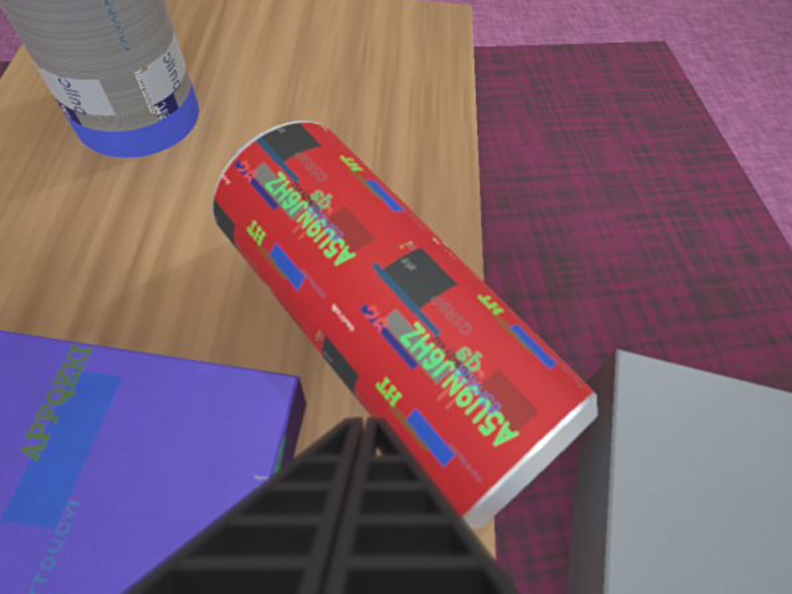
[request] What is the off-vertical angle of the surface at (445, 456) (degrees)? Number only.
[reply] 35
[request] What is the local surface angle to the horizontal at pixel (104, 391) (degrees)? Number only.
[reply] 0
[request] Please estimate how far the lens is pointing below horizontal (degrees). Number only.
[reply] 60
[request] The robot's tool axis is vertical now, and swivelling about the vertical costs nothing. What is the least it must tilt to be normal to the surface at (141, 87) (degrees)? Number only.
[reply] 90
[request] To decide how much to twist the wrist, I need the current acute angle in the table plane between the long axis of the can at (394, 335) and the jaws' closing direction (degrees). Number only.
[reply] 50
